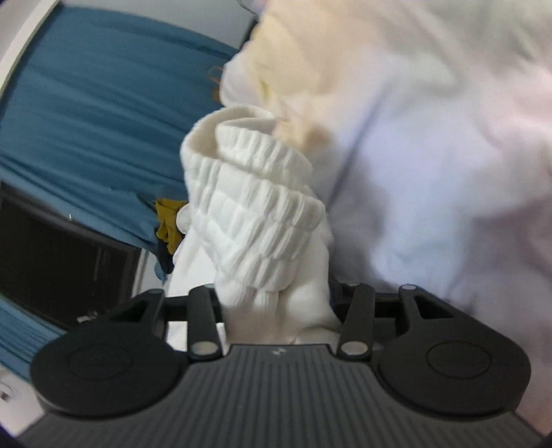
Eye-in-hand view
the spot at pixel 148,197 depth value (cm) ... 138
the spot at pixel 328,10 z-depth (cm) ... 13
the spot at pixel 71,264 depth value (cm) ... 141
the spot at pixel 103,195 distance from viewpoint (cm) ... 124
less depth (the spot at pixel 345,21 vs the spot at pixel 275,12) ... spot at pixel 345,21
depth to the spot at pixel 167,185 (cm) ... 142
